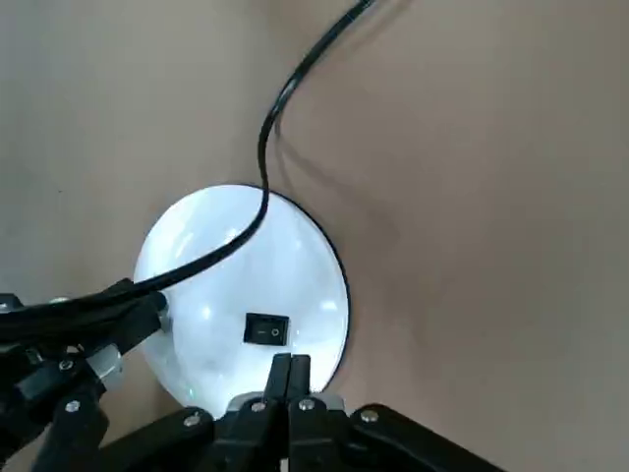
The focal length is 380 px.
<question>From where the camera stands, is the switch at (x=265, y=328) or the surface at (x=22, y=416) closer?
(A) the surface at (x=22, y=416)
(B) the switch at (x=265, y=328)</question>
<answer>A</answer>
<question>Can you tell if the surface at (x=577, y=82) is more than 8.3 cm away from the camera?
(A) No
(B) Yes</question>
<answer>B</answer>
